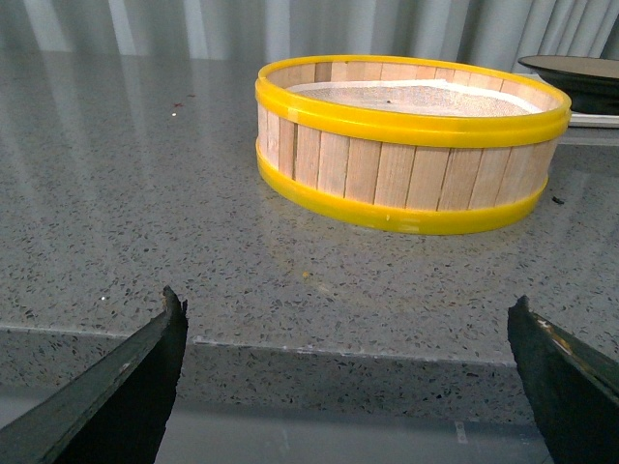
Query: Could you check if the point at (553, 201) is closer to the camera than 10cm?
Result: No
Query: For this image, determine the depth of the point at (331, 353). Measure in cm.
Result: Around 15.0cm.
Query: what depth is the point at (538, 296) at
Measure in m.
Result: Its depth is about 0.183m.
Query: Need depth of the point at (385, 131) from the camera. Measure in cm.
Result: It's about 19.7cm away.
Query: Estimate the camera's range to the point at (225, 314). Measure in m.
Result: The camera is 0.164m from the point at (225, 314).
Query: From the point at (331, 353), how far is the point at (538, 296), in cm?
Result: Around 10.7cm.
